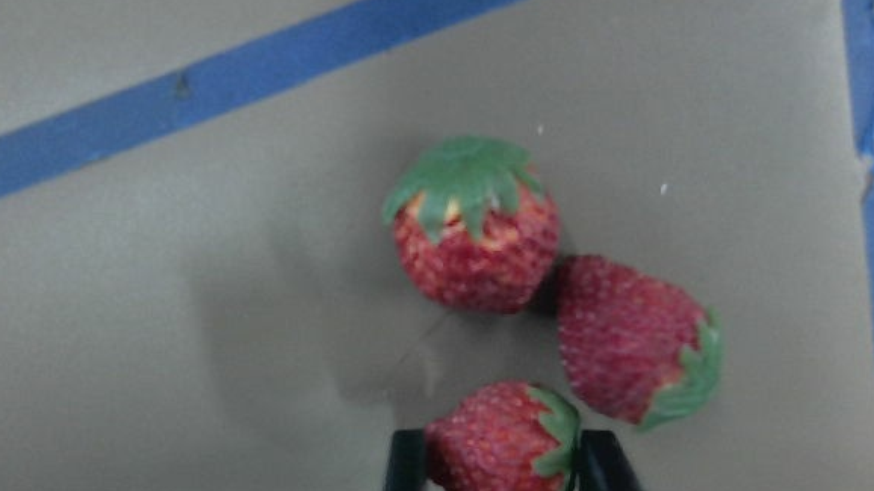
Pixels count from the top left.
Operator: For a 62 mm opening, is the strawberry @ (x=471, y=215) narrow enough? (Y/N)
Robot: Y
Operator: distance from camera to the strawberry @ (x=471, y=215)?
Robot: Close to 0.122 m.
